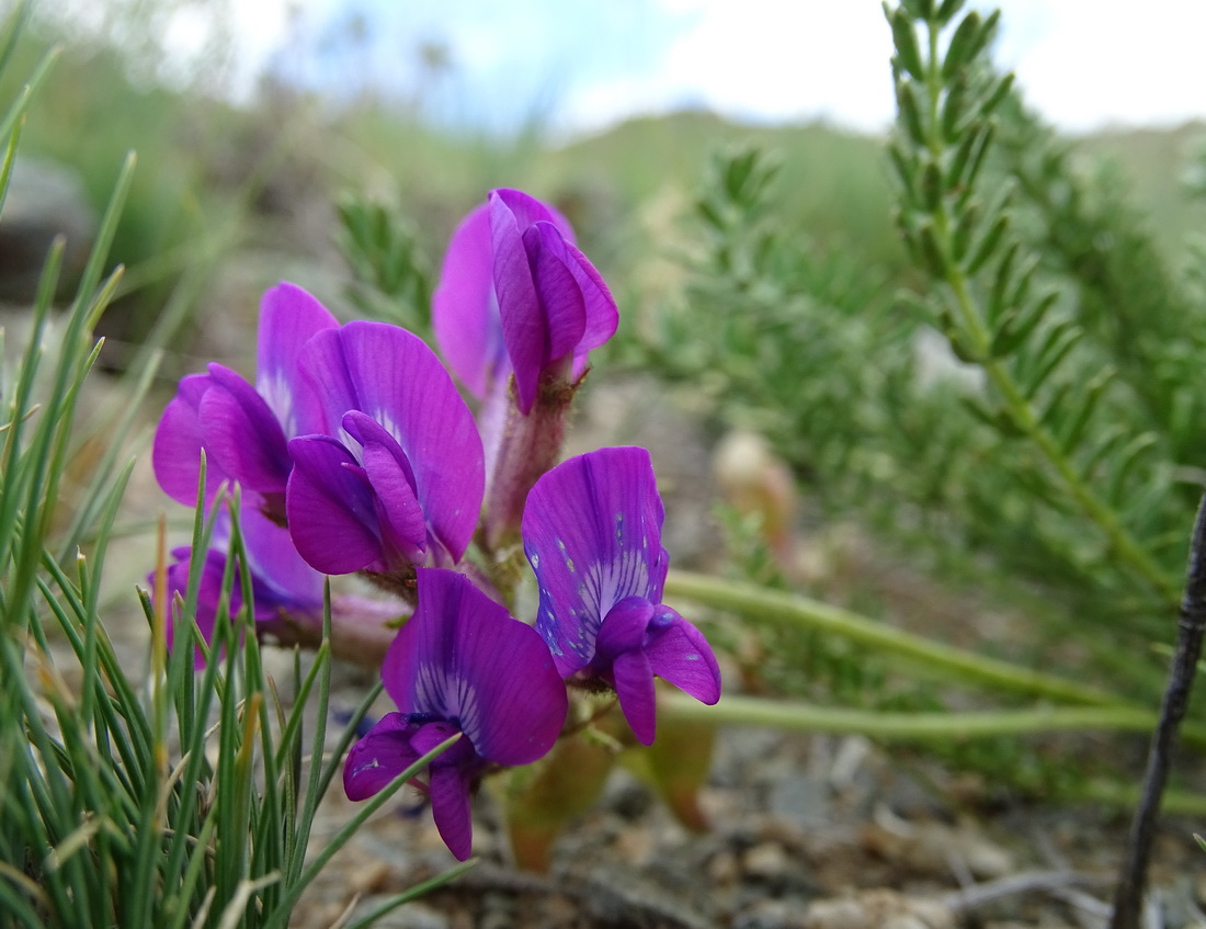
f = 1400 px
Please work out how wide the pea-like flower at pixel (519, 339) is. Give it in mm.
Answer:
13 mm
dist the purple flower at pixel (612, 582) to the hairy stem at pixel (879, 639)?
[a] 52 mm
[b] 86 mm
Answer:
[a] 52 mm
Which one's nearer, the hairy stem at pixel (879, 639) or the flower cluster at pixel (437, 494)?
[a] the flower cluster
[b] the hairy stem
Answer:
[a] the flower cluster
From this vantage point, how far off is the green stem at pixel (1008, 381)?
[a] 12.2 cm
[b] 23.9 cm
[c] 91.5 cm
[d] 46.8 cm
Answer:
[a] 12.2 cm
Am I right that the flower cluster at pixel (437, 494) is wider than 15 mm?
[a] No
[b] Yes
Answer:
[b] Yes
